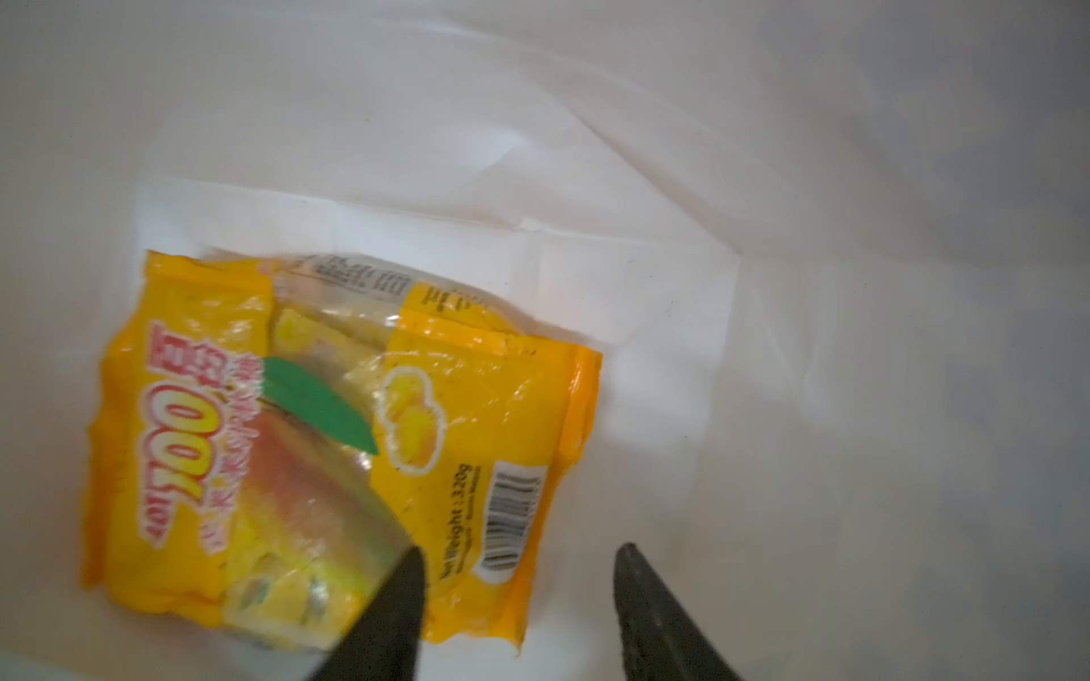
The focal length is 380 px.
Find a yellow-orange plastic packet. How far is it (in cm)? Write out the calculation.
Position in the image: (335, 386)
Endpoints: (104, 396), (547, 507)
Apparent span = √((547 - 104)² + (507 - 396)²) = 457 px
Actual span ≈ 18.1 cm
Depth = focal length × actual span / apparent span = 380 × 18.1 / 457 = 15.1 cm
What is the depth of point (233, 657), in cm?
16.0
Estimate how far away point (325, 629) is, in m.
0.144
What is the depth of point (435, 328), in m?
0.142
